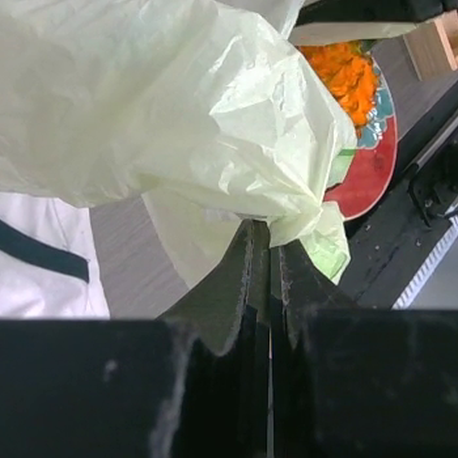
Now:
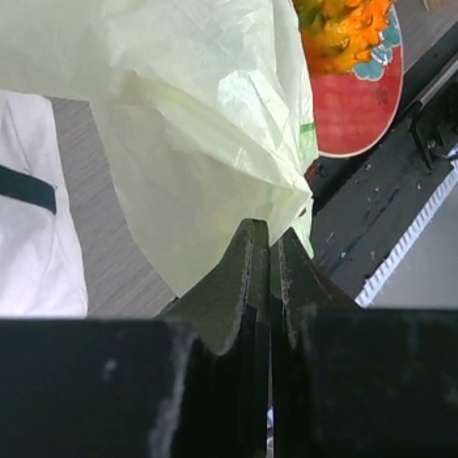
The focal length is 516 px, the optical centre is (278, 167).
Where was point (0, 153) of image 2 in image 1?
[44, 233]
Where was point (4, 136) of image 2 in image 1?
[47, 219]
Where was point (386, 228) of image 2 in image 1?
[388, 284]
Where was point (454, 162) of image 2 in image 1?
[453, 219]
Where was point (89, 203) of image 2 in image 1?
[116, 271]
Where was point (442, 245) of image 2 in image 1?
[445, 298]
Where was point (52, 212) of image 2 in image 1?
[86, 282]
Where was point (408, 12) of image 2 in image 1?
[402, 83]
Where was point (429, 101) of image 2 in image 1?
[426, 163]
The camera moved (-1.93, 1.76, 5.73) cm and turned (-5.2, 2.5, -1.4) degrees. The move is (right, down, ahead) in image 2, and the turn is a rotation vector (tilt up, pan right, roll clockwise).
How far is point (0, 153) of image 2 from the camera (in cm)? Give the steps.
Same point in image 1: (44, 233)
Lens distortion: small
Corrected for the turn = (44, 233) rotated by (5.2, -2.5, 1.4) degrees = (17, 181)
Shift in y = 181 - 153 = 28 px
Pixels from centre = 181 - 167 = 14 px
Depth = (focal length * move down - pixels from centre * move ahead) / shift = (516 * 1.76 - 14 * 5.73) / 28 = (908.16 - 80.22) / 28 = 827.94 / 28 = 29.6 cm
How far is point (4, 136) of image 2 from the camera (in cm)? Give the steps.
Same point in image 1: (47, 219)
Lens distortion: small
Corrected for the turn = (47, 219) rotated by (5.2, -2.5, 1.4) degrees = (20, 167)
Shift in y = 167 - 136 = 31 px
Pixels from centre = 167 - 167 = 0 px
Depth = (focal length * move down - pixels from centre * move ahead) / shift = (516 * 1.76 - 0 * 5.73) / 31 = (908.16 - 0) / 31 = 908.16 / 31 = 29.3 cm
